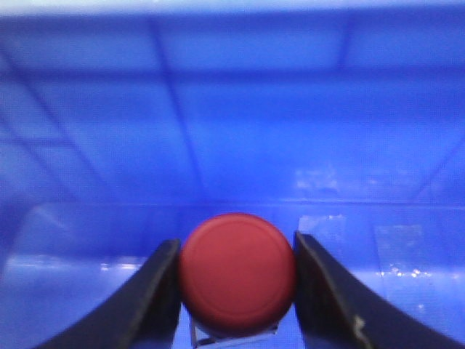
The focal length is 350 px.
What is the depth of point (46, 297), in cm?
22.4
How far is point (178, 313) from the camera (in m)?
0.080
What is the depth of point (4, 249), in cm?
23.5
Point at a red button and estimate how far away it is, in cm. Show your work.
Position in the image: (237, 262)
Edges: (233, 214), (241, 335)
Apparent span = √((241 − 233)² + (335 − 214)²) = 121 px
Actual span ≈ 3.4 cm
Depth = focal length × actual span / apparent span = 350 × 3.4 / 121 = 9.8 cm
